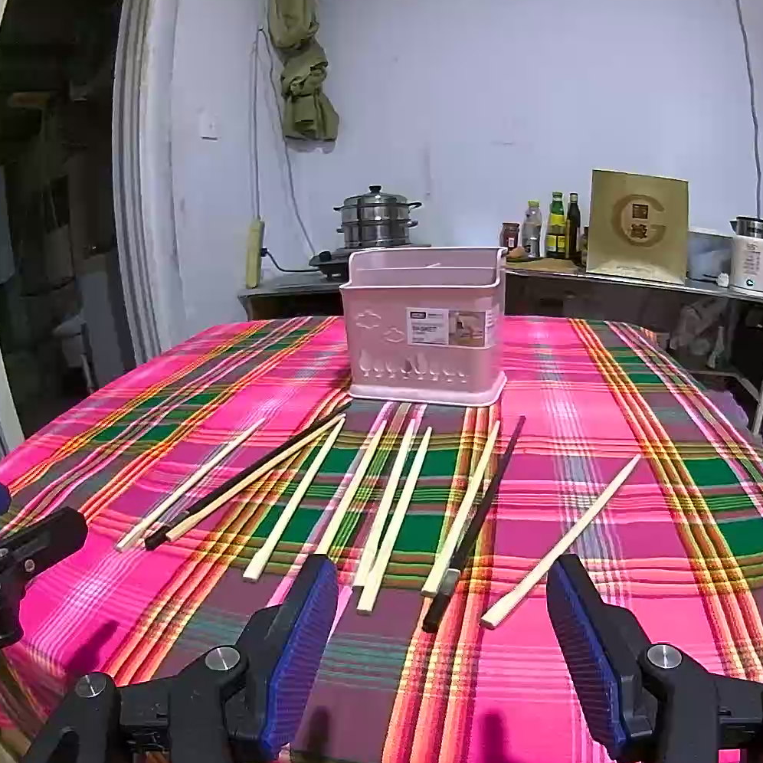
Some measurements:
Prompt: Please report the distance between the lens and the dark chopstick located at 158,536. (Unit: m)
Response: ~0.258 m.

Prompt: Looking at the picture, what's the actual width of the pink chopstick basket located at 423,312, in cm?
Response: ~14.4 cm.

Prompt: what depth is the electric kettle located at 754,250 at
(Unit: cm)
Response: ~105.2 cm.

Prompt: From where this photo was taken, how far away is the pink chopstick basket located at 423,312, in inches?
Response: ~15.9 in.

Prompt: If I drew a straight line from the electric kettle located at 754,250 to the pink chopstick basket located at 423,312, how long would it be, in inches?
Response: ~48.1 in.

